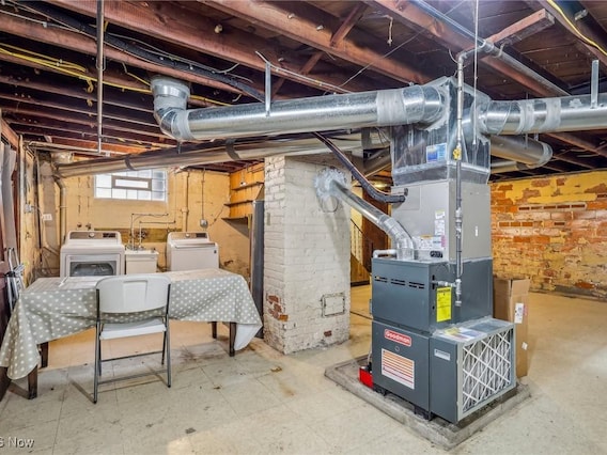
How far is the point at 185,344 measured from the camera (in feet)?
11.8

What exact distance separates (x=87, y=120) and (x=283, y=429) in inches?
133

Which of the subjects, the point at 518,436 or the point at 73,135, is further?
the point at 73,135

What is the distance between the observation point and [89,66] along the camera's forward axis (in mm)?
2267

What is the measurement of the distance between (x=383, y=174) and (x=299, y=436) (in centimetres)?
491

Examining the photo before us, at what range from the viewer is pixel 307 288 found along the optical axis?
340cm

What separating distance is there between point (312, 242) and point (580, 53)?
255 centimetres

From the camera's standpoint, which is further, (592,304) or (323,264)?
(592,304)

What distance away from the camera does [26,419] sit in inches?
87.6

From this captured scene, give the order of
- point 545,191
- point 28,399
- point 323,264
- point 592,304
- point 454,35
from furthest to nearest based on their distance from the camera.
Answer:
point 545,191 → point 592,304 → point 323,264 → point 28,399 → point 454,35

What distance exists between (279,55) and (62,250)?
3869mm

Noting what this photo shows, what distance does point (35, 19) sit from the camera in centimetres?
177

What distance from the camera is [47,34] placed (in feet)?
6.04

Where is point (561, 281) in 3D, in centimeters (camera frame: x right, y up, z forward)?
(469, -98, 588)

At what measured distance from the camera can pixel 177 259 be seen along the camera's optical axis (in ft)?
17.1

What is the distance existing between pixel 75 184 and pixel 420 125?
202 inches

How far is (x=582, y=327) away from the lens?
158 inches

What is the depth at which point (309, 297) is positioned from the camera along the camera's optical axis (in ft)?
11.2

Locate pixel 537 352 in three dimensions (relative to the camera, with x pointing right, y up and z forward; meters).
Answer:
(2.32, -1.25, 3.23)

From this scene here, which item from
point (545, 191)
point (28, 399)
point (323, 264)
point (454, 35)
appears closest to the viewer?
point (454, 35)

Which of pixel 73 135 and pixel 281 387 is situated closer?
pixel 281 387

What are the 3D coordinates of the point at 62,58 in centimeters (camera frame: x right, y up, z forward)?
(-154, 109, 221)

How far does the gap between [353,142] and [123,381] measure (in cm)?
271
